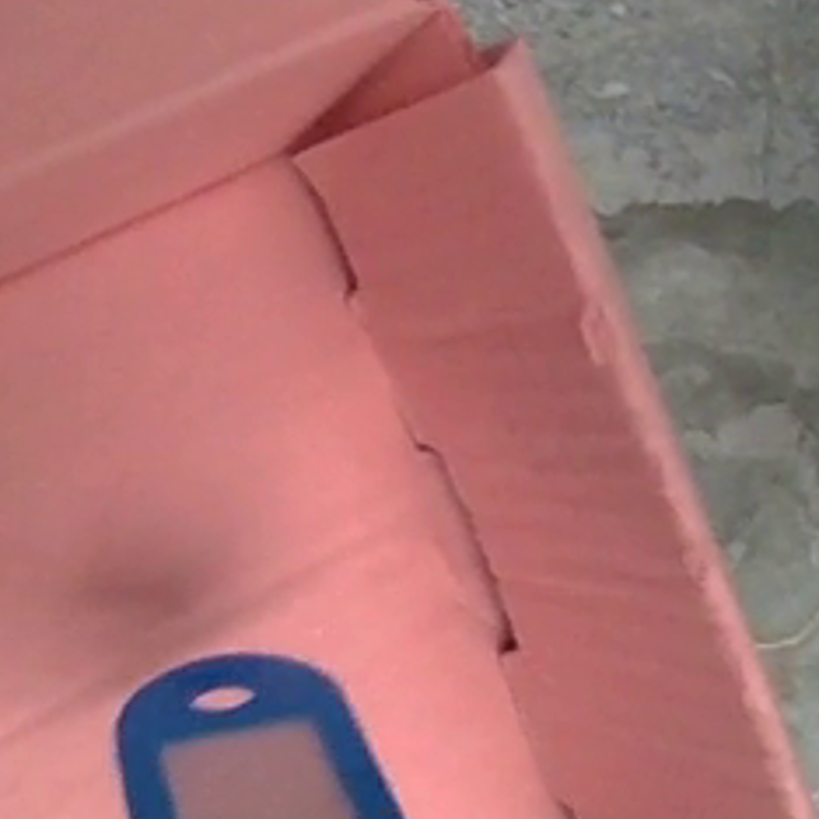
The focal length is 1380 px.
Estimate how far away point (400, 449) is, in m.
0.156
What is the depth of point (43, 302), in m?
0.141
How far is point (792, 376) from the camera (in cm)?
17.4
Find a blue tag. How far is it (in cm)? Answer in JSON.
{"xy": [243, 775], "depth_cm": 12.1}
